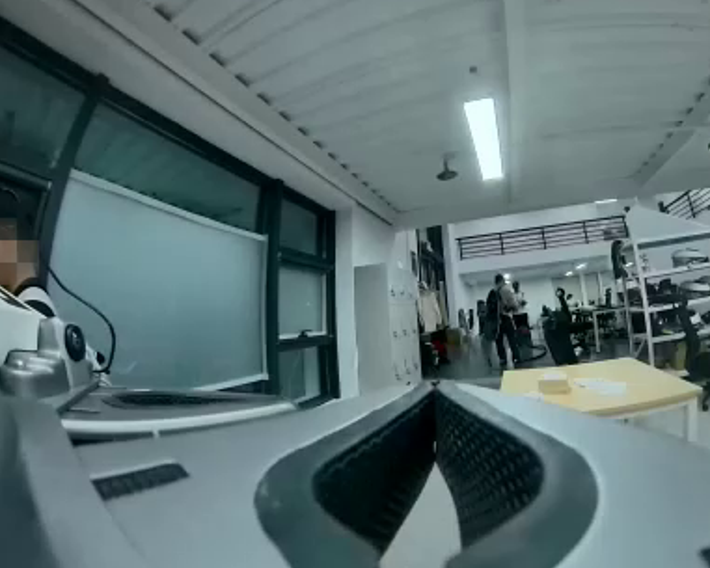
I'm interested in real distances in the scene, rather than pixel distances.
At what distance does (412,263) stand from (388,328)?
2.160 m

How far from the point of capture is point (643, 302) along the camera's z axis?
2037 mm

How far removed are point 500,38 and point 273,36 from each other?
53.52 inches

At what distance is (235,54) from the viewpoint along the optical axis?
1.470 meters

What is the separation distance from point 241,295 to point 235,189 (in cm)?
90.4

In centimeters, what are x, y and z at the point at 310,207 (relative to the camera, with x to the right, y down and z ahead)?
(-52.2, -84.3, 317.6)

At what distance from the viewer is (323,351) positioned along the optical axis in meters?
3.201

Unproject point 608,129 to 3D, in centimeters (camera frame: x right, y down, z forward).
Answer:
(229.3, -143.0, 167.3)

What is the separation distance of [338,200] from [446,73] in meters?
1.815

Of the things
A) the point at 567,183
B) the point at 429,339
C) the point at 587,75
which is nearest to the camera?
the point at 587,75

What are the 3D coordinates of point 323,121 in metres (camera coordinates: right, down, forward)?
(-0.317, -1.308, 2.143)

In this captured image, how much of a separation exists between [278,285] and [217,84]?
5.675ft

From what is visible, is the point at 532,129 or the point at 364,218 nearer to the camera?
the point at 532,129

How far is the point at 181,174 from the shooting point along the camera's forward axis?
1992mm

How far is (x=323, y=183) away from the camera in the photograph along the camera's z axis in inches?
106.50

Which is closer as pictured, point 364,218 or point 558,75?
point 558,75

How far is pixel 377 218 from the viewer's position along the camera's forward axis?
148.37 inches

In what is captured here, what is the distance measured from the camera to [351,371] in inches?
119.55

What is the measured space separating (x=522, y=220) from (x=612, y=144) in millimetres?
3263

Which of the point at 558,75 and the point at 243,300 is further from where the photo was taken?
the point at 243,300

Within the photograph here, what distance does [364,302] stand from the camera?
3.021 m

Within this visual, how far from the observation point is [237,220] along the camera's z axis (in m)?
2.447

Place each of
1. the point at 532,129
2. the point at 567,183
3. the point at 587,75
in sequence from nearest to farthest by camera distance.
the point at 587,75 → the point at 532,129 → the point at 567,183
